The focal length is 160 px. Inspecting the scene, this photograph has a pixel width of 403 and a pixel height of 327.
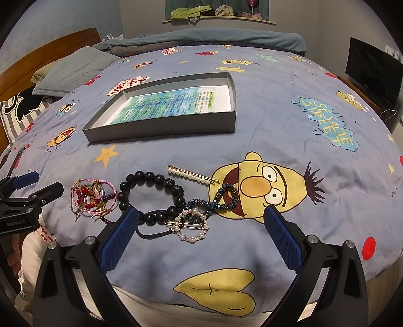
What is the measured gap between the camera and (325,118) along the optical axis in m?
0.235

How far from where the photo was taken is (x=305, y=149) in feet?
0.622

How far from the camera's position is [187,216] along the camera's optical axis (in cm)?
17.9

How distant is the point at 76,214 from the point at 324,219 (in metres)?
0.371

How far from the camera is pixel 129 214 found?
9.6 centimetres

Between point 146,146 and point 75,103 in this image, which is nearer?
point 146,146

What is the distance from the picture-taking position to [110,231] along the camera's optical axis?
7.3 centimetres

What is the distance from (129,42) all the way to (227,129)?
1388 mm

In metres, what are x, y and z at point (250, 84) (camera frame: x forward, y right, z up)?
(0.347, 0.131, 0.209)

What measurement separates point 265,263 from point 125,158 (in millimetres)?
237

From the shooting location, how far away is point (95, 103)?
408 mm

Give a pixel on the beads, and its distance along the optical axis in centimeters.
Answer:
(150,196), 19.7 centimeters

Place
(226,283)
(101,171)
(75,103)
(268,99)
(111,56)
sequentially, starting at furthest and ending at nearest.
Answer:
(111,56)
(75,103)
(268,99)
(101,171)
(226,283)

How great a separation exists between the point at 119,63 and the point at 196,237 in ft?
3.629

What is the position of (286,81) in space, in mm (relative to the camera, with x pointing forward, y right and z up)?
(366, 263, 255)

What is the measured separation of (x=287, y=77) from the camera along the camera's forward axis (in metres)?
0.393

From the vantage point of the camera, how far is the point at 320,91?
0.325m

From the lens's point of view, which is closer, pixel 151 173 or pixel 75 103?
pixel 151 173
